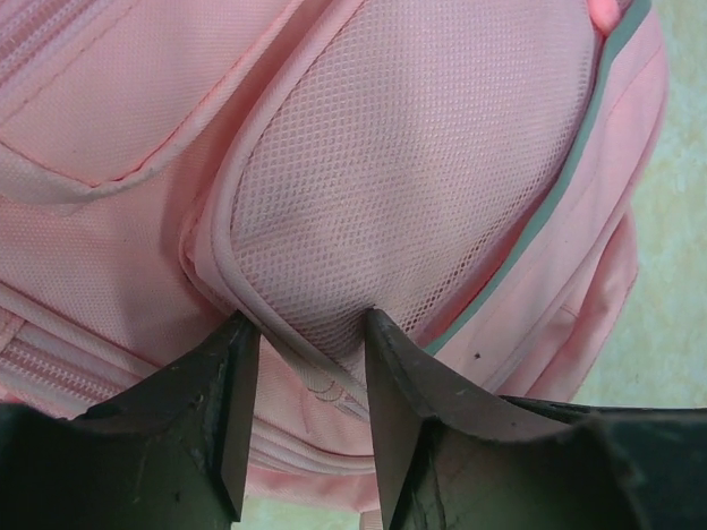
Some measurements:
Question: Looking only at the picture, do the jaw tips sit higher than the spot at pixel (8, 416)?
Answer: Yes.

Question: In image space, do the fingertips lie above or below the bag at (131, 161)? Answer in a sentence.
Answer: In the picture, the fingertips are below the bag at (131, 161).

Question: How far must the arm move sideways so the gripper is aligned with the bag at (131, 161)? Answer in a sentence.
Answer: Taken left-right from the claw, the bag is located 39 mm to the left.

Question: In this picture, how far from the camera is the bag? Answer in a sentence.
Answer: The range from the camera to the bag is 107 mm.

